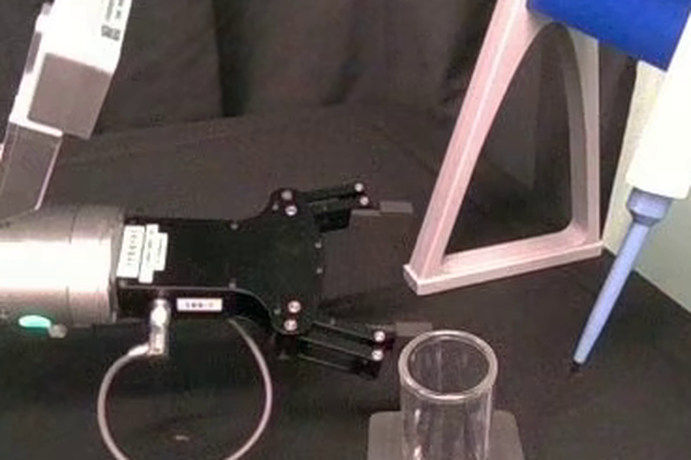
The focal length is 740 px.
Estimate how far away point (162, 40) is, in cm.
71.2
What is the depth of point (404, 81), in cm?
84.5
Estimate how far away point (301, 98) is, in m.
0.817
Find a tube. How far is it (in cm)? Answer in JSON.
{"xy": [447, 365], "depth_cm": 14.4}
